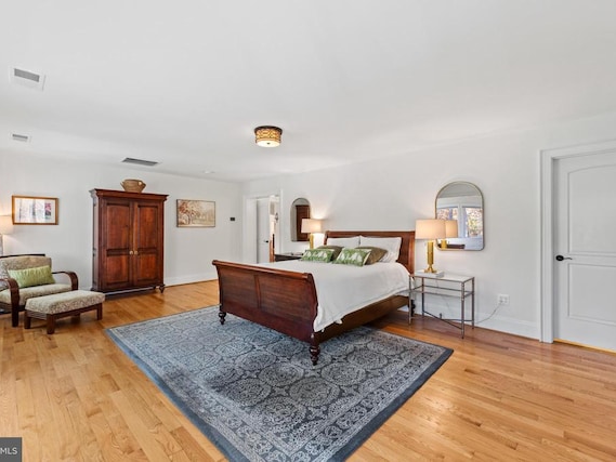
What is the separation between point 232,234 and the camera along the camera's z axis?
293 inches

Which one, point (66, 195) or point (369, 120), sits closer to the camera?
point (369, 120)

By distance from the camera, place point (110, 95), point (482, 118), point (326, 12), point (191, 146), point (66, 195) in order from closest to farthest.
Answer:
point (326, 12) < point (110, 95) < point (482, 118) < point (191, 146) < point (66, 195)

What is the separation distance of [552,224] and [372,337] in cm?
227

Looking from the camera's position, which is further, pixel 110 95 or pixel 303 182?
pixel 303 182

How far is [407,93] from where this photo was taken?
2631 mm

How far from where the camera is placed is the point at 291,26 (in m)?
1.73

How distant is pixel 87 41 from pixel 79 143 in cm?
273

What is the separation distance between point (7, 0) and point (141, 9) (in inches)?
24.4

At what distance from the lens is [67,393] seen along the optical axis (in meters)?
2.18

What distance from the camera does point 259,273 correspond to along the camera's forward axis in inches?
130

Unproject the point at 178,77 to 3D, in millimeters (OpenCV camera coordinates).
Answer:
(-957, -1126, 2261)

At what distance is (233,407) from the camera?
210cm

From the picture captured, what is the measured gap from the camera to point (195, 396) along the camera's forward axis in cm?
221

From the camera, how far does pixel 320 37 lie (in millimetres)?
1837

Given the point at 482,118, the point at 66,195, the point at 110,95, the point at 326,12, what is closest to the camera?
the point at 326,12

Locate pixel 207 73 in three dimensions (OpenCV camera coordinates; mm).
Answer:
(-724, -1128, 2211)

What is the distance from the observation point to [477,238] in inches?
155

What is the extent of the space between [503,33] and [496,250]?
2637 millimetres

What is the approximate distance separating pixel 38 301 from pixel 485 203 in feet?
17.6

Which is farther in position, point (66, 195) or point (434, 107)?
point (66, 195)

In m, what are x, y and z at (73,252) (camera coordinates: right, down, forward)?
(-3.90, 0.36, 5.02)

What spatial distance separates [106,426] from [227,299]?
6.70 feet
